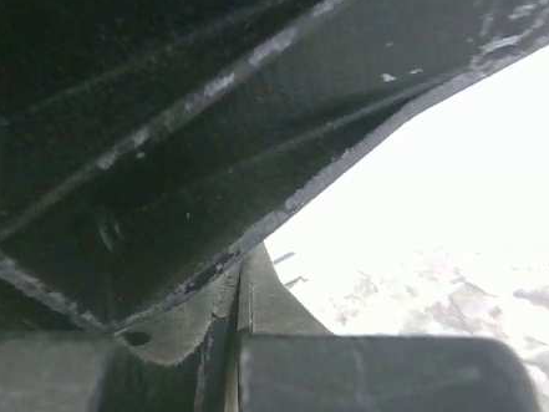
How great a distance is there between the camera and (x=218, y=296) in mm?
98

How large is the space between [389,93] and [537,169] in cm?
16.6

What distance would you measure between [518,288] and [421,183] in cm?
5.9

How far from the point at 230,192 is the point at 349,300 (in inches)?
6.90

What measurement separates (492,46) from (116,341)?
61 millimetres

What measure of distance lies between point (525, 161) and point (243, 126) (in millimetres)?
183

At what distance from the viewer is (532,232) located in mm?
202

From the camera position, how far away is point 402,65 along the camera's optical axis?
0.211ft

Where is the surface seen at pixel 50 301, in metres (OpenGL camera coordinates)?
(-0.024, -0.010, -0.051)

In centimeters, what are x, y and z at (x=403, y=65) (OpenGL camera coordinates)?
(1.7, 1.9, -6.4)

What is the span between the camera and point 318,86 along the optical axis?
0.200ft

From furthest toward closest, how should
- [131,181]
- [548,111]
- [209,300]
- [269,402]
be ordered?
1. [548,111]
2. [209,300]
3. [131,181]
4. [269,402]

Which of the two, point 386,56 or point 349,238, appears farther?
point 349,238

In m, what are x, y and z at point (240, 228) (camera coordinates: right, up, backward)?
(-0.004, -0.003, -0.063)

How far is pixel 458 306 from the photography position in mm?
209

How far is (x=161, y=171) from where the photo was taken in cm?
6.0

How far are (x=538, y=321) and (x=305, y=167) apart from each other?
0.173 metres

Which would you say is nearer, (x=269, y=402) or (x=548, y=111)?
(x=269, y=402)

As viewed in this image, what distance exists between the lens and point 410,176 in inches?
8.88

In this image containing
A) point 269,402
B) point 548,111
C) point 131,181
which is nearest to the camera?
point 269,402

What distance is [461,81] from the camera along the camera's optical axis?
0.070 metres

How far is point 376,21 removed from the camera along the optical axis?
2.20 inches

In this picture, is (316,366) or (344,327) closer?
(316,366)
